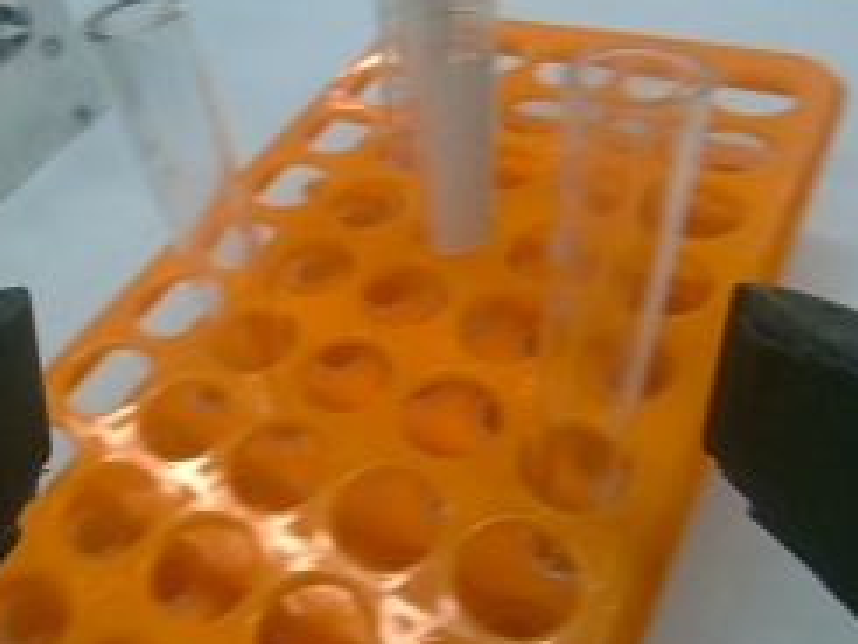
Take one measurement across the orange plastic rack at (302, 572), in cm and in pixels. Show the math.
Real span ≈ 12.0 cm
Opposite edges: (97, 323), (673, 542)
Span in the image = √((673 - 97)² + (542 - 323)²) = 616 px
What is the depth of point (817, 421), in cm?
7.5
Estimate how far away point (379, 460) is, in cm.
13.1
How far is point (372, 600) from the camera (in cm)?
11.6
